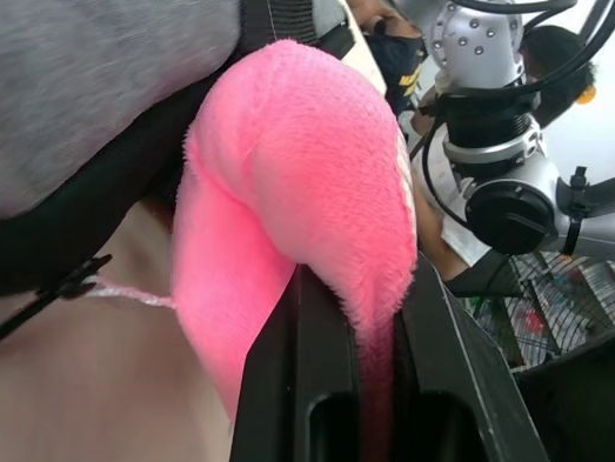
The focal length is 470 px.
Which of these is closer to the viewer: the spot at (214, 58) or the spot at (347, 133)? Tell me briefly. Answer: The spot at (347, 133) is closer to the camera.
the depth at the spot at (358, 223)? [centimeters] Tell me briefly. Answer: It's about 6.6 cm away.
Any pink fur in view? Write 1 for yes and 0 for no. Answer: 1
